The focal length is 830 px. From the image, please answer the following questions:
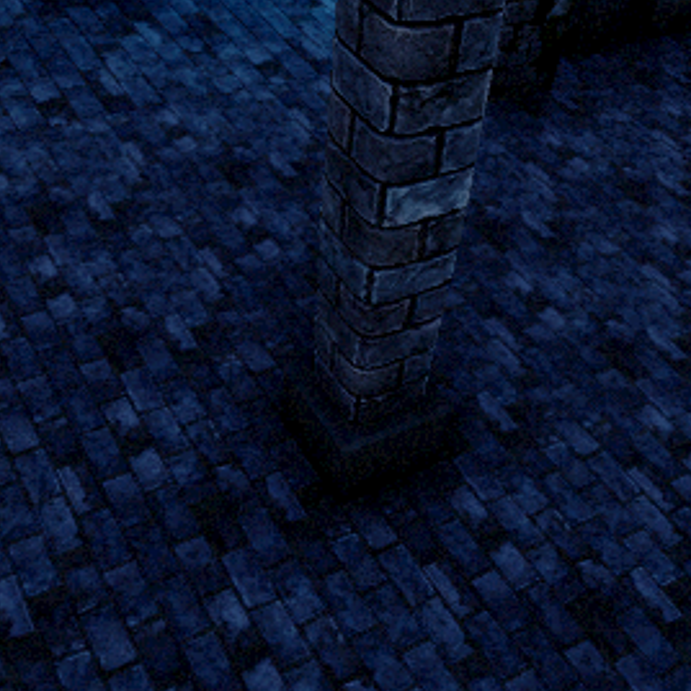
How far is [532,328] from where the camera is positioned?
583 cm

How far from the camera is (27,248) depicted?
6.04 m

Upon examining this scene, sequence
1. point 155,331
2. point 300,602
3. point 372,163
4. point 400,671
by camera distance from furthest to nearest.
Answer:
point 155,331, point 300,602, point 400,671, point 372,163

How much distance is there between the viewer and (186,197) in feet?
21.8

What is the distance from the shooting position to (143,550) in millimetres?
4298

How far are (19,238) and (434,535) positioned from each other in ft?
12.1

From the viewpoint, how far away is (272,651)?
392 cm

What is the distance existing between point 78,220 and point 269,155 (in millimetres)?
1686

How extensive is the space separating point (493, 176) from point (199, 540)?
4.25 meters

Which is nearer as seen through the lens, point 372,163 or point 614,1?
point 372,163

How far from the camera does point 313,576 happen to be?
425 cm

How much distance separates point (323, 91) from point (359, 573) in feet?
16.7

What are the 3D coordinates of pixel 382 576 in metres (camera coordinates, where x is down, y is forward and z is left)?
(1.25, 4.28, -0.21)

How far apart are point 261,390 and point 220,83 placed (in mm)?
3819

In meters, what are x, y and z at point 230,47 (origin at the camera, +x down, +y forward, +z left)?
(-2.74, 8.47, 1.07)

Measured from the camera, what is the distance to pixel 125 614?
4016 mm

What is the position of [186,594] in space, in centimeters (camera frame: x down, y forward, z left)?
(129, 413, 81)

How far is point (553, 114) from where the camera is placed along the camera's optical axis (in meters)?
8.05

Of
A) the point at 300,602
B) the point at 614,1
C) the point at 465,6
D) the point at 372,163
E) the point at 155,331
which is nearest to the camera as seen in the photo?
the point at 465,6

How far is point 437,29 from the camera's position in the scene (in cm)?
305

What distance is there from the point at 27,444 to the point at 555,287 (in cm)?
380

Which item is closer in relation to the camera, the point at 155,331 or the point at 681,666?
the point at 681,666
